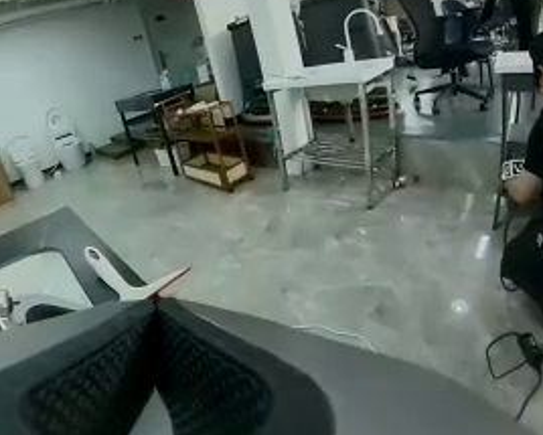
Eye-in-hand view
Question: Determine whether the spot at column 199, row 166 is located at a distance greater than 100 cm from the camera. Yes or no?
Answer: yes

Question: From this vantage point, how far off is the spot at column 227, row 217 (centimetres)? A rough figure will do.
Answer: Along the camera's viewing axis, the spot at column 227, row 217 is 221 cm out.

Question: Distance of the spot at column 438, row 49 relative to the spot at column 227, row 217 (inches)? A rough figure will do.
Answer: The real-world distance between the spot at column 227, row 217 and the spot at column 438, row 49 is approximately 84 in.

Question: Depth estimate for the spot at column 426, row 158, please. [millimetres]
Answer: From where the picture was taken, the spot at column 426, row 158 is about 2090 mm away.

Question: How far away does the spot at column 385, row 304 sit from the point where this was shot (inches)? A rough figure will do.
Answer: From the viewpoint of this photo, the spot at column 385, row 304 is 55 in away.

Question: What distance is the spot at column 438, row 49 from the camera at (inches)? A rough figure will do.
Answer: Measured from the camera, the spot at column 438, row 49 is 89 in away.

